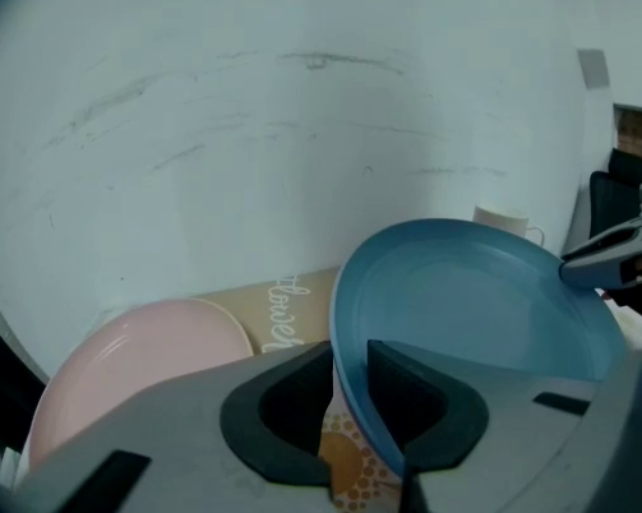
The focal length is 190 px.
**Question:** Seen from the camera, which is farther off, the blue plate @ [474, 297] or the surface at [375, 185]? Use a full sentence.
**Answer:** Looking at the blue plate @ [474, 297] and the surface at [375, 185], the one further back is the surface at [375, 185].

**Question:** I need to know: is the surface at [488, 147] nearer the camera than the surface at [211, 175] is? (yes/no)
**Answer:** No.

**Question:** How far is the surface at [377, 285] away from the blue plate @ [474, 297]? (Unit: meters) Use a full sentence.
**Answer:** Measured point to point, the surface at [377, 285] and the blue plate @ [474, 297] are 0.093 m apart.

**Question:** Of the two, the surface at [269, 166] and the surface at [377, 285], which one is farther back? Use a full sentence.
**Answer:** Of the surface at [269, 166] and the surface at [377, 285], the one sitting further away is the surface at [269, 166].

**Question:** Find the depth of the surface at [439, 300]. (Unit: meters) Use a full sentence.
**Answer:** From the lens, the surface at [439, 300] is about 0.139 m away.

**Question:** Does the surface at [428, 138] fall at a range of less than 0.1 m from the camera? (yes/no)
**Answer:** No.

